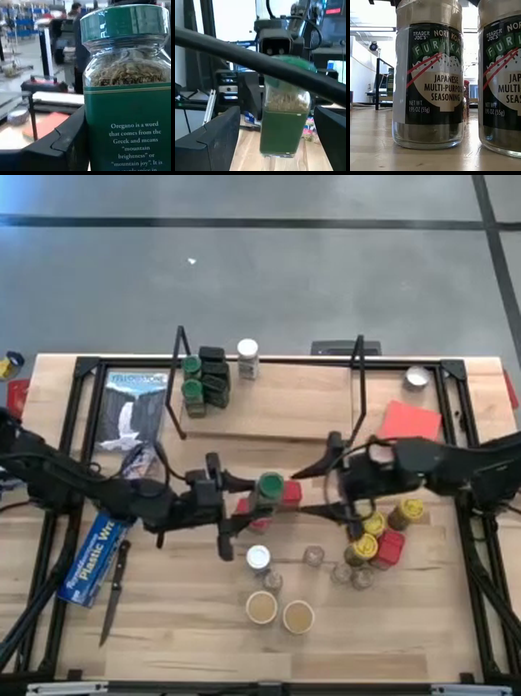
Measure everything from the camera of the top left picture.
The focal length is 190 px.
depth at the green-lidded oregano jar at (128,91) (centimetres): 8
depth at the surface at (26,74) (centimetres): 422
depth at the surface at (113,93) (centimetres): 8
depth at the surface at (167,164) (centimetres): 8
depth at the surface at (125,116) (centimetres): 8
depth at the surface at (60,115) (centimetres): 63
